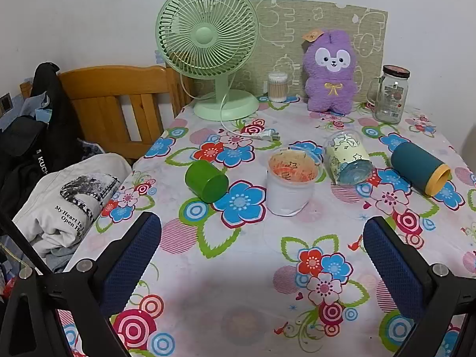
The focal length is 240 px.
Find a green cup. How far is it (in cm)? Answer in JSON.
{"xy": [205, 182], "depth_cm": 33.1}
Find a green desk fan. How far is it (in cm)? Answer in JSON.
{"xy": [208, 46], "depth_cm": 44.9}
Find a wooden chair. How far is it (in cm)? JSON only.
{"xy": [115, 102], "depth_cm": 75.1}
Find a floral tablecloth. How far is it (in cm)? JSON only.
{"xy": [258, 264], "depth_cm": 26.7}
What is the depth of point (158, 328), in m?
0.187
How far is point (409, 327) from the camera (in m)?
0.173
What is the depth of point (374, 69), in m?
0.637
